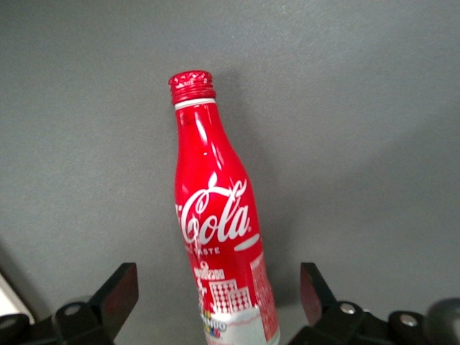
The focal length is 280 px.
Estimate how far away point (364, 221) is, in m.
0.204
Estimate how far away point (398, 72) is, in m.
0.192
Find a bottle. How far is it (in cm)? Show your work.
Pixel: (216, 211)
Edge pixels: (178, 218), (254, 203)
Size in the image = √((254 - 178)² + (218 - 203)²) = 77 px
Real size ≈ 4.6 cm
Distance = focal length × real size / size in the image = 280 × 4.6 / 77 = 16.7 cm
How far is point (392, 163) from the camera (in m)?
0.199
